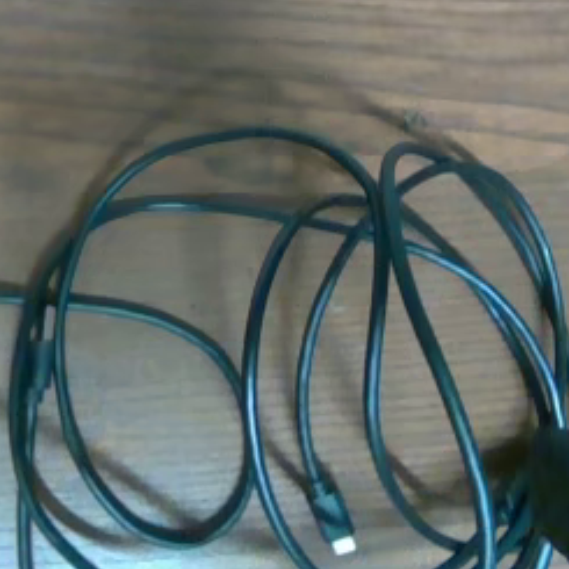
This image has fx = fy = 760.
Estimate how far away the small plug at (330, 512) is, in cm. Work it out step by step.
Physical size ≈ 2.6 cm
Edges: (321, 484), (343, 552)
Size in pixels = √((343 − 321)² + (552 − 484)²) = 71 px
Depth = focal length × physical size / size in pixels = 760 × 2.6 / 71 = 27.8 cm
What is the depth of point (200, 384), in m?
0.286
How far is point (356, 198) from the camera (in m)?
0.312
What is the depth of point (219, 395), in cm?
28.6
